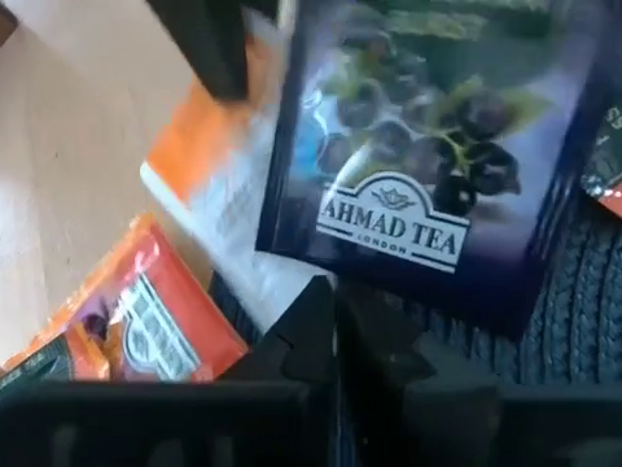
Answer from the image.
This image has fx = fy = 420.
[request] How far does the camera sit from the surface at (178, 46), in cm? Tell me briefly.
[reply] The surface at (178, 46) sits 11 cm from the camera.
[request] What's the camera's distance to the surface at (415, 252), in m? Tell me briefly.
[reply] The distance from the camera to the surface at (415, 252) is 0.09 m.
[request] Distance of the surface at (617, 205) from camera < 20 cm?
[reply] Yes.
